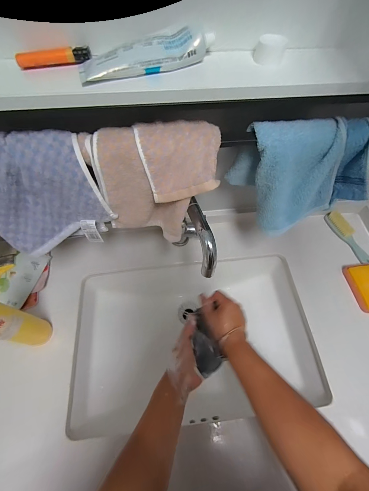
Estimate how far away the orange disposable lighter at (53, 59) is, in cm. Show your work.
Edge pixels: (16, 61), (91, 53)
True size ~ 8.7 cm
Apparent size = sqrt((91 - 16)**2 + (61 - 53)**2) = 75 px
Focal length ~ 240 px
Distance from the camera = focal length * true size / apparent size = 240 * 8.7 / 75 = 27.8 cm
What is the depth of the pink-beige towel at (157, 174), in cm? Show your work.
Edge pixels: (77, 142), (220, 142)
True size ~ 21.9 cm
Apparent size = 220 - 77 = 143 px
Distance from the camera = focal length * true size / apparent size = 240 * 21.9 / 143 = 36.8 cm
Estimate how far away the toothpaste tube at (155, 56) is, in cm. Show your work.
Edge pixels: (80, 77), (214, 38)
True size ~ 15.9 cm
Apparent size = sqrt((214 - 80)**2 + (77 - 38)**2) = 140 px
Distance from the camera = focal length * true size / apparent size = 240 * 15.9 / 140 = 27.3 cm
